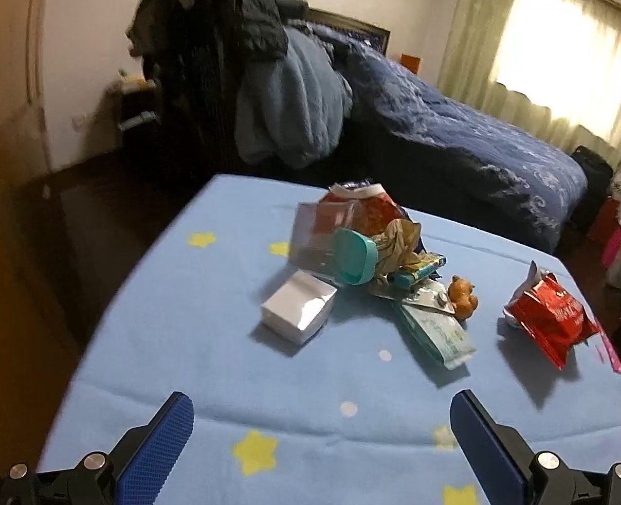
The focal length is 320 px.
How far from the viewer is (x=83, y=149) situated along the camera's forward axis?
1529 millimetres

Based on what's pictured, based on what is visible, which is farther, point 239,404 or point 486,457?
point 239,404

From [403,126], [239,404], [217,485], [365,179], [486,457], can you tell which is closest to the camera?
[486,457]

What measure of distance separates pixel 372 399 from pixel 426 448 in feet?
0.165

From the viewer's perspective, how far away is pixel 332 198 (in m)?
0.288

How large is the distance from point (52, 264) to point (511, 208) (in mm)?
1536

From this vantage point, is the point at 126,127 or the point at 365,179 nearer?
the point at 365,179

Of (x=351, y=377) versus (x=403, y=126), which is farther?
(x=403, y=126)

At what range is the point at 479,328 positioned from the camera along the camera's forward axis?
0.259m

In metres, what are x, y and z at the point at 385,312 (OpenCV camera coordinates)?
(0.064, 0.050, 0.258)

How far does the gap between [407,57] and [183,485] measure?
361.8 cm

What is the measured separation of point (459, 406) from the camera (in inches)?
3.66

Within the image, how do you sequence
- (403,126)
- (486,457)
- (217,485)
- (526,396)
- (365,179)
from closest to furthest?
(486,457) → (217,485) → (526,396) → (403,126) → (365,179)

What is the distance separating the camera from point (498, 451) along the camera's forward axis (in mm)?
62

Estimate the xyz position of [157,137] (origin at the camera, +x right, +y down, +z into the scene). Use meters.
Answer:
(-0.800, -0.636, 1.458)

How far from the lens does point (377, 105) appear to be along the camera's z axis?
2.615ft

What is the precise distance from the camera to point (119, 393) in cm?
16.3

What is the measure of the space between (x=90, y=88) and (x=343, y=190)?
196.6cm

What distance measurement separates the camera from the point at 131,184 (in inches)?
59.66

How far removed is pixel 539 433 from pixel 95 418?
327 millimetres

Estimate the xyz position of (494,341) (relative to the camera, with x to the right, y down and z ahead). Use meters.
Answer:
(0.172, 0.077, 0.248)

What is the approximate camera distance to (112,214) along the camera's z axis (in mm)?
1275

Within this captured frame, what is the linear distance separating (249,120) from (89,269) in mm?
833
